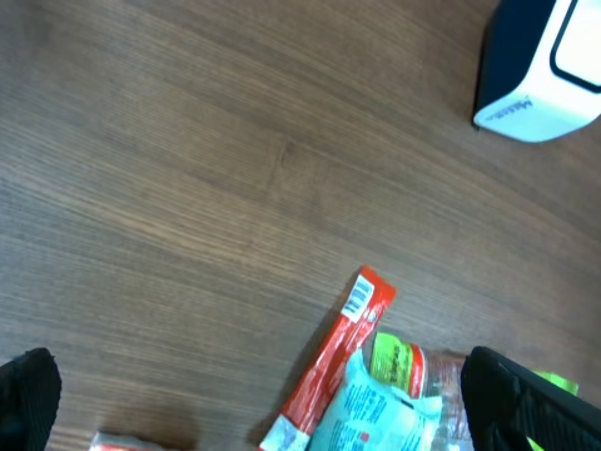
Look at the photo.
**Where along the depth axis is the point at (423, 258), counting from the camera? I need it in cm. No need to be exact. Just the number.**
34

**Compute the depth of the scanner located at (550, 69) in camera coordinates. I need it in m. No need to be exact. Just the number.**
0.31

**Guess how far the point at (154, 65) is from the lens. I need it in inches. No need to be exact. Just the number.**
10

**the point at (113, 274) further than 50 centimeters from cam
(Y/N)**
N.

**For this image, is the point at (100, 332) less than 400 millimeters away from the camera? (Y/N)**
Y.

